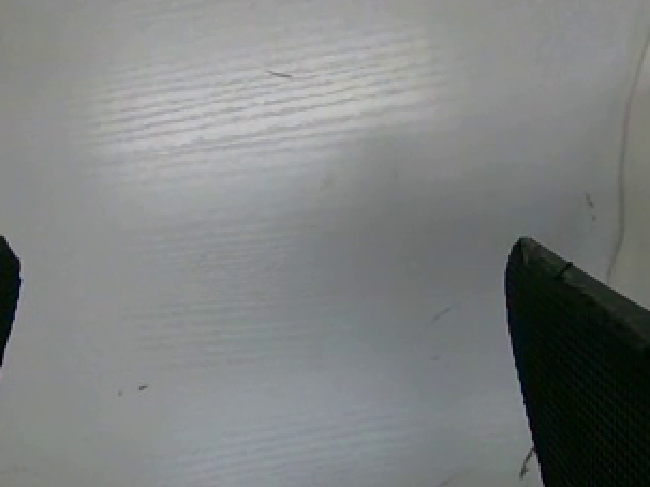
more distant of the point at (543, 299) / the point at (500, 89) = the point at (500, 89)
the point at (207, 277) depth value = 15.1 inches
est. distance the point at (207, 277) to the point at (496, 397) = 5.5 inches
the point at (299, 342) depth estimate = 15.1 inches
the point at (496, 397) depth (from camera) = 15.1 inches
